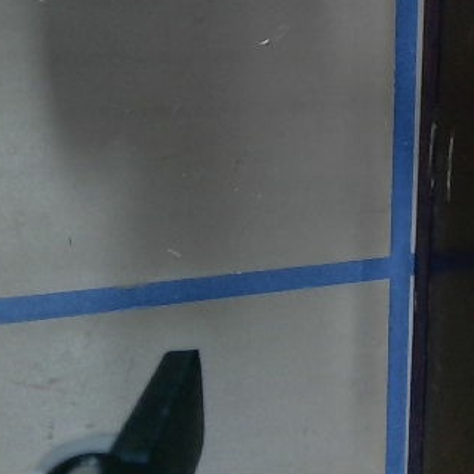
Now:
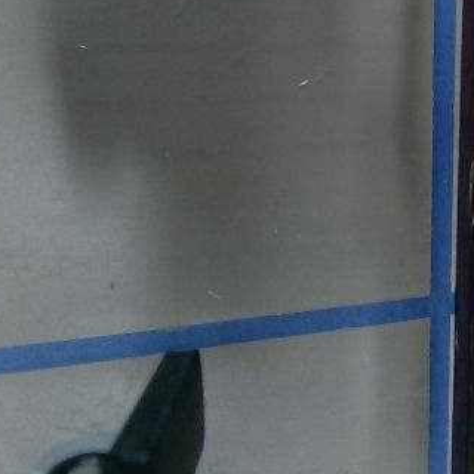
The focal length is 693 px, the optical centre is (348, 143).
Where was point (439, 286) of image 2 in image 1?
[398, 247]
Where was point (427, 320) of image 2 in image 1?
[387, 281]
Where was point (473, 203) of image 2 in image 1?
[432, 164]
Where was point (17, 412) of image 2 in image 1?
out of view
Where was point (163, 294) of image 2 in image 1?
[122, 250]
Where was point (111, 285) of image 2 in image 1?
[70, 241]
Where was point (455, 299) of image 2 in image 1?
[414, 260]
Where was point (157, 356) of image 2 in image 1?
[116, 313]
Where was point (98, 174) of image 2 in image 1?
[56, 128]
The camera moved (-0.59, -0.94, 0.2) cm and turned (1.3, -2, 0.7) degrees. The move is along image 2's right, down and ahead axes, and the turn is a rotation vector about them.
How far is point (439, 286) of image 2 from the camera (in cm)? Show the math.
In image 1: (398, 247)
Lens distortion: small
Without the rotation = (398, 247) rotated by (-1.3, 2, -0.7) degrees = (424, 263)
Disparity in y = 263 - 286 = -23 px
Pixels from centre = 263 - 143 = 120 px
Depth = (focal length · move down - pixels from centre · move ahead) / disparity = (693 · (-0.94) - 120 · 0.2) / (-23) = (-651.42 - 24) / (-23) = -675.42 / (-23) = 29.4 cm
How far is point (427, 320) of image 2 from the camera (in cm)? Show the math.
In image 1: (387, 281)
Lens distortion: small
Without the rotation = (387, 281) rotated by (-1.3, 2, -0.7) degrees = (413, 297)
Disparity in y = 297 - 320 = -23 px
Pixels from centre = 297 - 143 = 154 px
Depth = (focal length · move down - pixels from centre · move ahead) / disparity = (693 · (-0.94) - 154 · 0.2) / (-23) = (-651.42 - 30.8) / (-23) = -682.22 / (-23) = 29.7 cm
